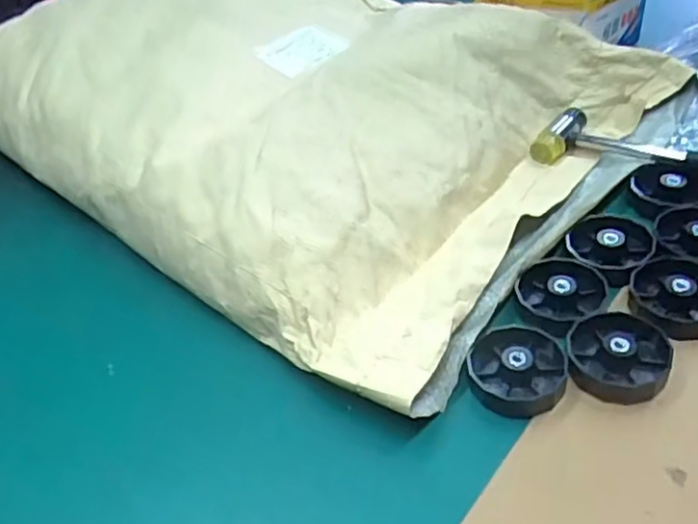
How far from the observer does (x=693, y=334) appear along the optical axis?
0.487 metres

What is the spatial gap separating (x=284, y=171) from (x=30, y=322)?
0.258 meters

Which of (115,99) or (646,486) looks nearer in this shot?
(646,486)

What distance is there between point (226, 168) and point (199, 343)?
14.9 cm

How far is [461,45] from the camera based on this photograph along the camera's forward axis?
2.174 feet

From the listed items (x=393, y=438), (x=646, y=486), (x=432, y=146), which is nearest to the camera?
(x=646, y=486)

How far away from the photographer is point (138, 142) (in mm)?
619

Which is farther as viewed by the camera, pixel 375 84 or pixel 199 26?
pixel 199 26

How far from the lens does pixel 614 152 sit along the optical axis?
2.125 ft

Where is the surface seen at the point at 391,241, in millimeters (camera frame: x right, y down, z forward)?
(35, -17, 561)

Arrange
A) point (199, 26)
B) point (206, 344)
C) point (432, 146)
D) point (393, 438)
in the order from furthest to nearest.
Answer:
1. point (199, 26)
2. point (432, 146)
3. point (206, 344)
4. point (393, 438)

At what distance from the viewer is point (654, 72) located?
2.198 ft

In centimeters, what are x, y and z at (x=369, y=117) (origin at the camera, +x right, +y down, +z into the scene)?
(1.8, -13.1, 61.4)

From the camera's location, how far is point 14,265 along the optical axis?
63.3 centimetres

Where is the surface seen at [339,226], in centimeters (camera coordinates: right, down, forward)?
(-0.8, -2.8, 53.5)

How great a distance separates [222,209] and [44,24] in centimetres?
37.3

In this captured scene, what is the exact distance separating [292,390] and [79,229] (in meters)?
0.292

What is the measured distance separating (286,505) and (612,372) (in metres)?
0.242

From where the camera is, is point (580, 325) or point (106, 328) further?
point (106, 328)

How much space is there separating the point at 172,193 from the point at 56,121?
19.4 cm

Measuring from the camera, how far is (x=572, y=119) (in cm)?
67.1

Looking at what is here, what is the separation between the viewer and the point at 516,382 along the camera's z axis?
0.475 metres

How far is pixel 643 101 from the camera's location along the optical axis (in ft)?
2.209
